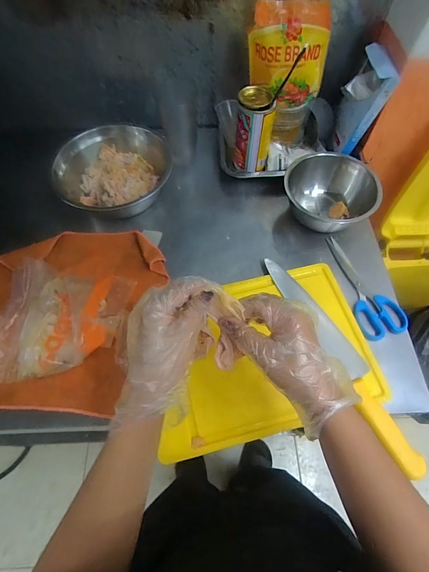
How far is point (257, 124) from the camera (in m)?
0.577
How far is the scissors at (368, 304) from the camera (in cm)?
54.9
